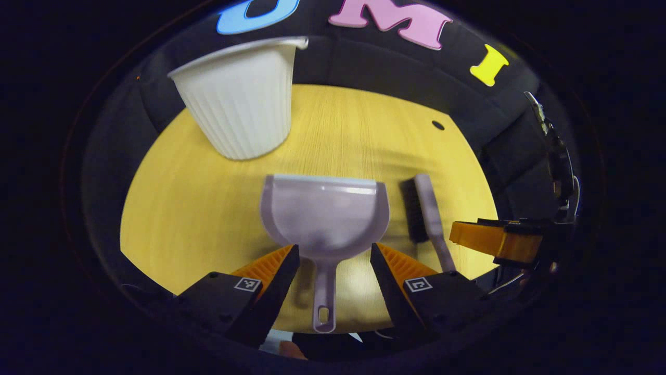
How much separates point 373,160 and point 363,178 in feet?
0.168

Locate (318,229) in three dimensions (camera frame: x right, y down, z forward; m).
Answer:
(-0.019, 0.061, 0.223)

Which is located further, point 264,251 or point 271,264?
point 264,251

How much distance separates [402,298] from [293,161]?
0.256 meters

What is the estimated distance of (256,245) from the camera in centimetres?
20.4

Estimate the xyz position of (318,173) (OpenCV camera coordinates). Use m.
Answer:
(-0.023, -0.032, 0.264)

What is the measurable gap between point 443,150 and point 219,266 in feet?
1.727

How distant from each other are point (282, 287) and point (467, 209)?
1.253ft

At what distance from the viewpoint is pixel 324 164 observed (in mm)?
273

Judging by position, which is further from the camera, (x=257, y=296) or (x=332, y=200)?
(x=332, y=200)

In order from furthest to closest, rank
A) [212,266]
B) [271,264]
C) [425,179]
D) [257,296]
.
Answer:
[425,179] → [212,266] → [271,264] → [257,296]

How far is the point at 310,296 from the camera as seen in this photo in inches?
6.94

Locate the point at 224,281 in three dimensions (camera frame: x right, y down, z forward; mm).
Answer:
(-62, 60, 67)

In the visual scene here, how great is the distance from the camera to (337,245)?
8.50 inches

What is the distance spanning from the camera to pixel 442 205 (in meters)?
0.272

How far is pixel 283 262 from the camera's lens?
0.365 ft

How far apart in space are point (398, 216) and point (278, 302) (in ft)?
0.724

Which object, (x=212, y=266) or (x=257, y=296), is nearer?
(x=257, y=296)

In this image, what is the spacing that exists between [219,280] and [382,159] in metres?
0.304

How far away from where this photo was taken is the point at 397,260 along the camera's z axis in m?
0.107

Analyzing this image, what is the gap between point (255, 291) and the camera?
6.5cm

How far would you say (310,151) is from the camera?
28.0cm

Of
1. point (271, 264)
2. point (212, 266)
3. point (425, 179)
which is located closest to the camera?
point (271, 264)
